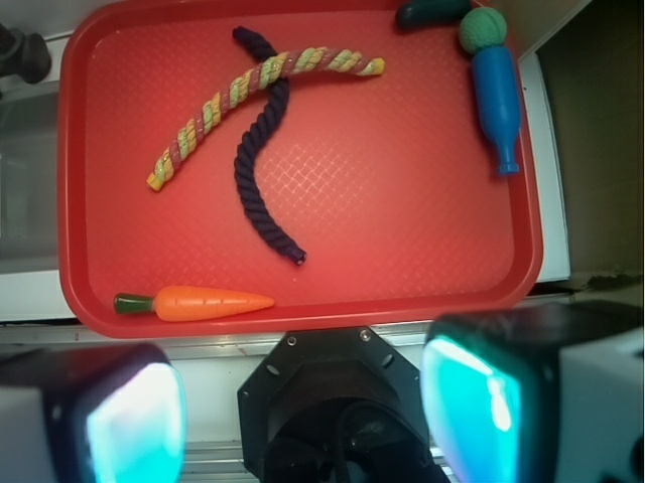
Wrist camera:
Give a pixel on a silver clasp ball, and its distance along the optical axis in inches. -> Silver clasp ball not visible.
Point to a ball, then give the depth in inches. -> (482, 28), 11 inches
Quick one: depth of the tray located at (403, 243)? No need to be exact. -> About 12 inches.
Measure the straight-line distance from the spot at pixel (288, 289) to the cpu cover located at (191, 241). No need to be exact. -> No cpu cover in this image.
